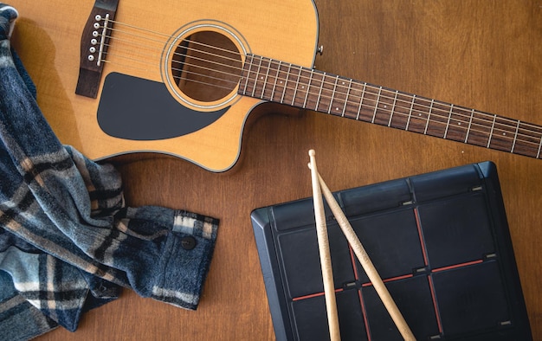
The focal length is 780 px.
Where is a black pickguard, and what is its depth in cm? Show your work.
Position in the image: (145, 111)
Edges: (100, 100), (211, 123)
Size in the image = √((211 − 100)² + (123 − 100)²) = 113 px
Physical size ≈ 15.7 cm
Distance from the camera = focal length × physical size / size in the image = 780 × 15.7 / 113 = 108.4 cm
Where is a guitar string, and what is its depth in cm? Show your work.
Position in the image: (272, 62)
Edges: (112, 21), (514, 125)
Size in the image = √((514 − 112)² + (125 − 21)²) = 415 px
Physical size ≈ 57.6 cm
Distance from the camera = focal length × physical size / size in the image = 780 × 57.6 / 415 = 108.3 cm
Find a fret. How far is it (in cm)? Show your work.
Position in the image: (257, 77)
Edges: (252, 96), (261, 57)
Size in the image = √((261 − 252)² + (96 − 57)²) = 40 px
Physical size ≈ 5.5 cm
Distance from the camera = focal length × physical size / size in the image = 780 × 5.5 / 40 = 107.2 cm
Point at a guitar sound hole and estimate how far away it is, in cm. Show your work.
Position in the image: (206, 66)
Edges: (203, 100), (210, 31)
Size in the image = √((210 − 203)² + (100 − 31)²) = 69 px
Physical size ≈ 10.1 cm
Distance from the camera = focal length × physical size / size in the image = 780 × 10.1 / 69 = 114.2 cm
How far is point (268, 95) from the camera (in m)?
1.078
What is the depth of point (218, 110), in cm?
108.7
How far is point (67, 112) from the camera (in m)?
1.094
